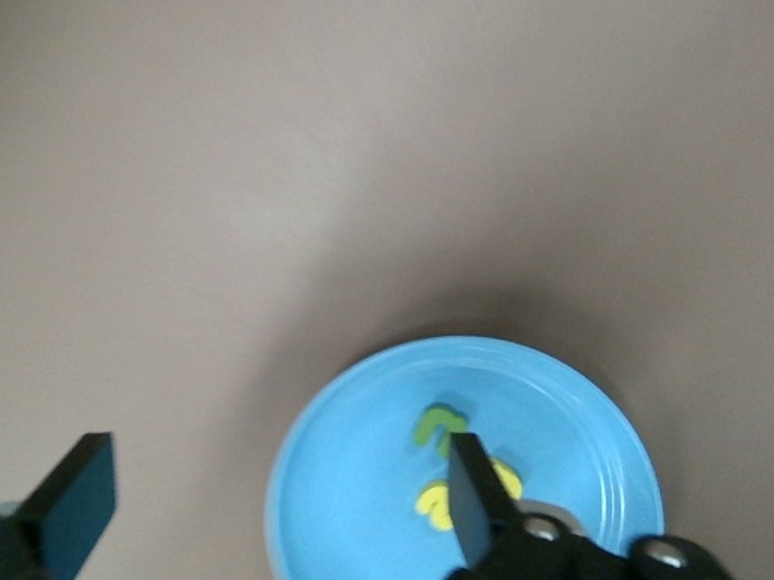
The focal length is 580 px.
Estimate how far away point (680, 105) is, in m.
0.30
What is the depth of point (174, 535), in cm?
33.5
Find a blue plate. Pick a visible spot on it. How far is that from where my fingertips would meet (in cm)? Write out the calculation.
Where the fingertips would meet: pixel (283, 446), depth ≈ 16.4 cm
Blue plate: pixel (360, 456), depth ≈ 31.8 cm
Ahead = object depth - fingertip depth = 31.8 - 16.4 = 15.4 cm
Right of the fingertips ≈ 3.3 cm
Down from the fingertips ≈ 6.4 cm
Total distance = √(ahead² + right² + down²) = √(15.4² + 3.3² + 6.4²) = 17.0 cm
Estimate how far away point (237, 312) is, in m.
0.33
